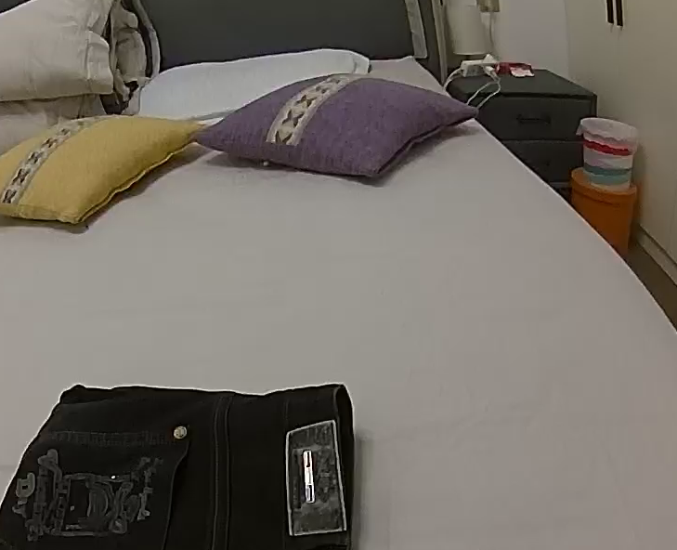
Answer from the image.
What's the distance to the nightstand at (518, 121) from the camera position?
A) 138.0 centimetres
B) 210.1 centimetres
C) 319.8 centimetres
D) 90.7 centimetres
B) 210.1 centimetres
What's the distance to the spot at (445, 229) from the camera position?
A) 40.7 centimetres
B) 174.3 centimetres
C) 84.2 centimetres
C) 84.2 centimetres
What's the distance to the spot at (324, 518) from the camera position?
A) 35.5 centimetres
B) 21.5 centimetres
A) 35.5 centimetres
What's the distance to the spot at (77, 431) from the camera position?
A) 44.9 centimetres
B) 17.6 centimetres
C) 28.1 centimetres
A) 44.9 centimetres
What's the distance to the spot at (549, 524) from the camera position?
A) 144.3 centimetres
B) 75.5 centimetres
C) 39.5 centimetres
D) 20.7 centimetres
C) 39.5 centimetres
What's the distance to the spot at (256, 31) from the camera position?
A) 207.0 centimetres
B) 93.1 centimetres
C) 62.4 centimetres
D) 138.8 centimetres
A) 207.0 centimetres
